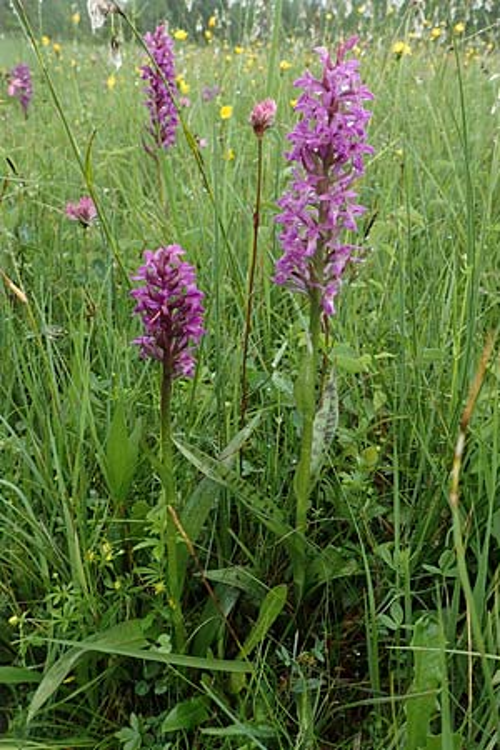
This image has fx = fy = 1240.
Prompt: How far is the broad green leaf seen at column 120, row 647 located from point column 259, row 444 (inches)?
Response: The Euclidean distance from the broad green leaf seen at column 120, row 647 to point column 259, row 444 measures 6.0 in.

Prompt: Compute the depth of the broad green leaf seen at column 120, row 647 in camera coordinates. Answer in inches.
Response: The camera sees the broad green leaf seen at column 120, row 647 at a depth of 21.6 in.

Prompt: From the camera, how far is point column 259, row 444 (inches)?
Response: Relative to the camera, point column 259, row 444 sits at a depth of 26.1 in.

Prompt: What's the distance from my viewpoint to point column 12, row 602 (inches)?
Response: The estimated depth of point column 12, row 602 from the camera is 23.9 in.

